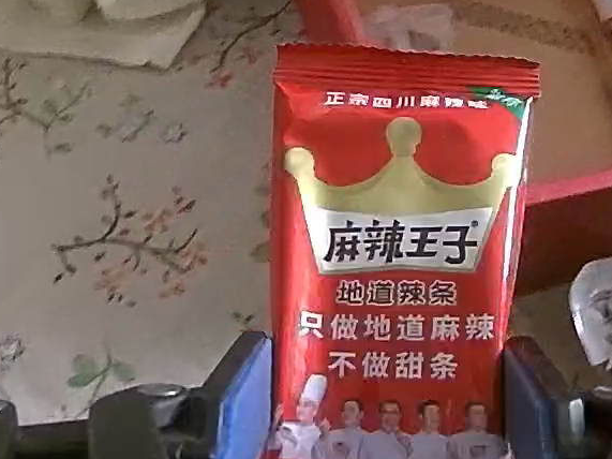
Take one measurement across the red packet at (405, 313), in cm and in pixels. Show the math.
Actual size ≈ 4.5 cm
Opposite edges: (271, 310), (509, 317)
Size in the image = √((509 - 271)² + (317 - 310)²) = 238 px
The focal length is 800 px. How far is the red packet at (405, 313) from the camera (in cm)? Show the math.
Depth = focal length · actual size / size in the image = 800 · 4.5 / 238 = 15.1 cm
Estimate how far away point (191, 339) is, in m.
0.255
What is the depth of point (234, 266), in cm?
27.2
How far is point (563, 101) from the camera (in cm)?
32.4
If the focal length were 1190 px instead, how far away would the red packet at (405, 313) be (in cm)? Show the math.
Depth = focal length · actual size / size in the image = 1190 · 4.5 / 238 = 22.5 cm
